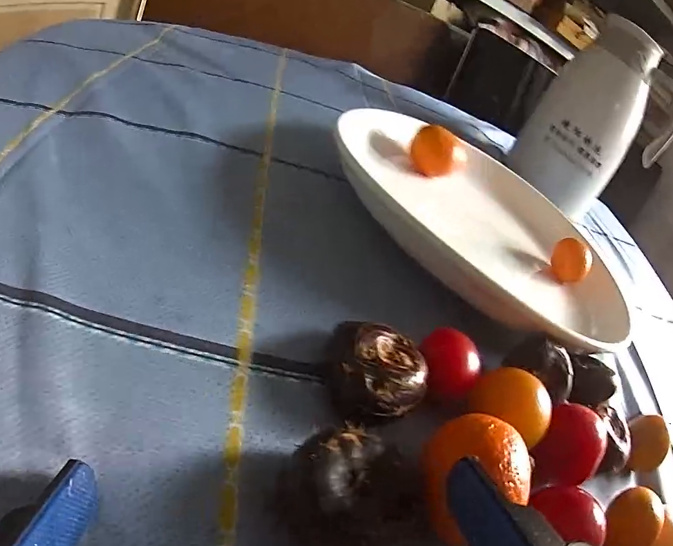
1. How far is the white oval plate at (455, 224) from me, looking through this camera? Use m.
0.300
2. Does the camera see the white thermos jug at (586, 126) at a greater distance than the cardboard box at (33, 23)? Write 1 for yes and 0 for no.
0
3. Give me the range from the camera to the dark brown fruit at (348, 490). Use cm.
10.5
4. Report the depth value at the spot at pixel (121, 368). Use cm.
12.8
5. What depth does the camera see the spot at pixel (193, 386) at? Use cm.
13.5
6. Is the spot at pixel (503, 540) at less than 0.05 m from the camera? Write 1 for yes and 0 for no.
0
